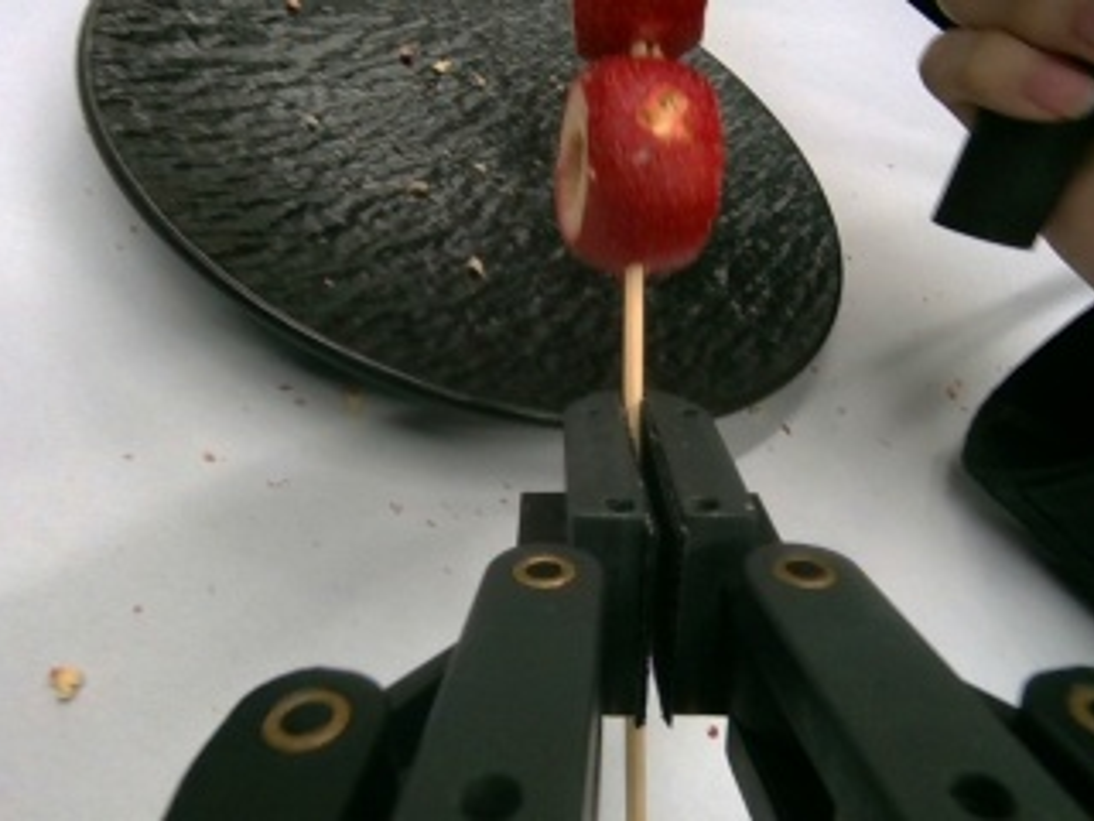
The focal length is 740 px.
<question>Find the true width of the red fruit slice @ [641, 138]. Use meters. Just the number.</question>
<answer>0.023</answer>
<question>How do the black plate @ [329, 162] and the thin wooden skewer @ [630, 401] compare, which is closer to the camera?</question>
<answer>thin wooden skewer</answer>
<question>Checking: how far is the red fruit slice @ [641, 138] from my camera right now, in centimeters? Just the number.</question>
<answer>9.4</answer>
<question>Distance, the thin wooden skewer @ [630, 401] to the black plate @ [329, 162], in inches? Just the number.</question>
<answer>4.7</answer>
